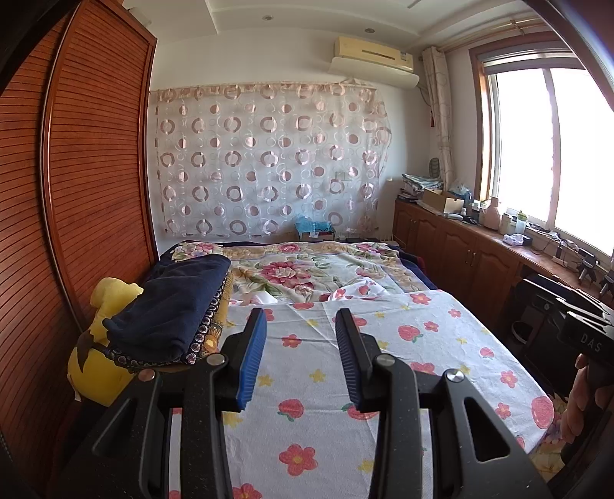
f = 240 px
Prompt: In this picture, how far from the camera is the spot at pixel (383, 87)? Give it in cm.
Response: 168.0 cm

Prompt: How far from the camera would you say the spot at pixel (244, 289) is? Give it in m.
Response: 0.986 m

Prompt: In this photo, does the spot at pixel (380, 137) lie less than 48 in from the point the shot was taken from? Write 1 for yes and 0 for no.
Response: 0

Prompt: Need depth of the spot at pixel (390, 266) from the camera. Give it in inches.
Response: 48.5 in

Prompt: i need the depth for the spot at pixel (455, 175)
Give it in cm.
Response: 167.1 cm

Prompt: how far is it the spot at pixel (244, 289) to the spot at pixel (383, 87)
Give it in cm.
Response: 210.7 cm

